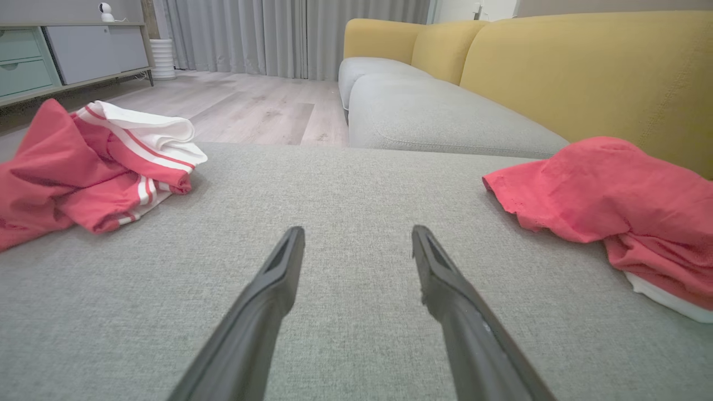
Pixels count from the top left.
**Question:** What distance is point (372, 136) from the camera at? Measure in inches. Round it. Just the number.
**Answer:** 26

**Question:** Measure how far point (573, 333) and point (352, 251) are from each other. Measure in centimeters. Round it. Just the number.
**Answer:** 16

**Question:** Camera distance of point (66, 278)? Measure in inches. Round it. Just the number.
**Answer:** 7

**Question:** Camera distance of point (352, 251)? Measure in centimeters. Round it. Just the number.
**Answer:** 21

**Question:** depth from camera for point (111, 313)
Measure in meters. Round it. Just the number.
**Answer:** 0.16

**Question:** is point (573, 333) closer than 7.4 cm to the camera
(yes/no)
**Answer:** No.

